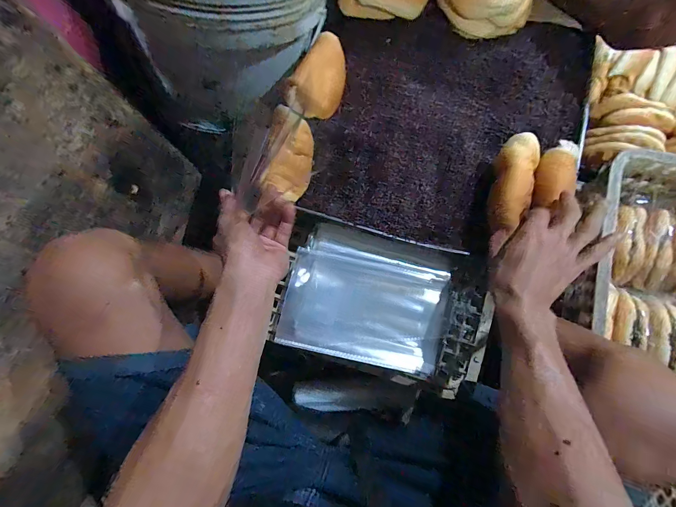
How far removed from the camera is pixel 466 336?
501 millimetres

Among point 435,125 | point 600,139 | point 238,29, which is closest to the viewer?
point 238,29

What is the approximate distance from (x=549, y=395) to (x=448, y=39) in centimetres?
50.3

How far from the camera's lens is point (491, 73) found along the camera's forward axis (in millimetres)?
491

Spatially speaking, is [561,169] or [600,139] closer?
[561,169]

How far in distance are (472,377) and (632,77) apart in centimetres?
70.1

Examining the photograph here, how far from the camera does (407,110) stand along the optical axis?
1.592 ft

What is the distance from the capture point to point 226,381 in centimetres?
27.6

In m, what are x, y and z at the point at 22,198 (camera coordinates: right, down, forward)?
(-0.299, -0.052, 0.306)

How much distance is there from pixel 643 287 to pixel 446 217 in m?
0.375

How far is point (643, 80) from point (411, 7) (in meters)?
0.543

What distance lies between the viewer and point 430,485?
344 mm

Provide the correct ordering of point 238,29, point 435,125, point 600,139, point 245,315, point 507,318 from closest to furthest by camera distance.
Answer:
1. point 245,315
2. point 507,318
3. point 238,29
4. point 435,125
5. point 600,139

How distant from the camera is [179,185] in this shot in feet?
1.661

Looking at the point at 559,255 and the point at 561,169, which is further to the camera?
the point at 561,169

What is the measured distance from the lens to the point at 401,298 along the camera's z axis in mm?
491

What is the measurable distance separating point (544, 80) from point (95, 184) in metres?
0.637

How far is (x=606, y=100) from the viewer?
67.1cm

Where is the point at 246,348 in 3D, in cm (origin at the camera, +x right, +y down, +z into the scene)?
(-8.4, 8.7, 29.4)

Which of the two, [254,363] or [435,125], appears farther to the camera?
[435,125]

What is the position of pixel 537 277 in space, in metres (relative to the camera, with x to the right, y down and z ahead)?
(0.211, 0.026, 0.341)

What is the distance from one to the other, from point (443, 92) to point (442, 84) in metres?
0.013

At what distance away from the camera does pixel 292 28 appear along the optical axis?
17.55 inches
